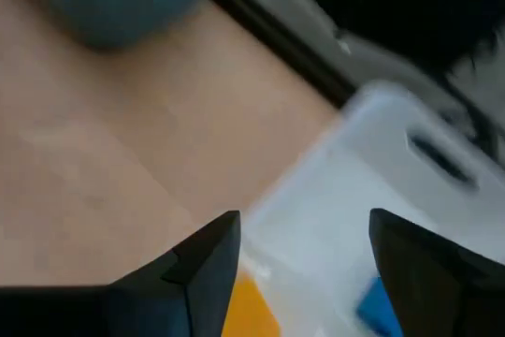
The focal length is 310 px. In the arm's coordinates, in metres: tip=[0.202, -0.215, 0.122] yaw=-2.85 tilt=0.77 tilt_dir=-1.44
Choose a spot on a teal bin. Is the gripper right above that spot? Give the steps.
Teal bin: pixel (109, 23)
Going straight down, the gripper lands at: (261, 262)
Error right in the picture ≈ -0.123 m
Error up in the picture ≈ 0.161 m
Picture right, in the arm's axes = (cos(yaw), sin(yaw)) = (cos(-2.85), sin(-2.85)) = (-0.958, -0.287)
Picture up, in the arm's axes = (-sin(yaw), cos(yaw)) = (0.287, -0.958)
Move = error right · picture right + error up · picture up = -0.123 · (-0.958, -0.287) + 0.161 · (0.287, -0.958) = (0.164, -0.119) m
New position = tip + move = (0.202, -0.215) + (0.164, -0.119) = (0.366, -0.334) m
Distance to move = √(0.164² + (-0.119)²) = 0.203 m
Lined up (within 0.02 m)? 0.203 ≥ 0.02, so no
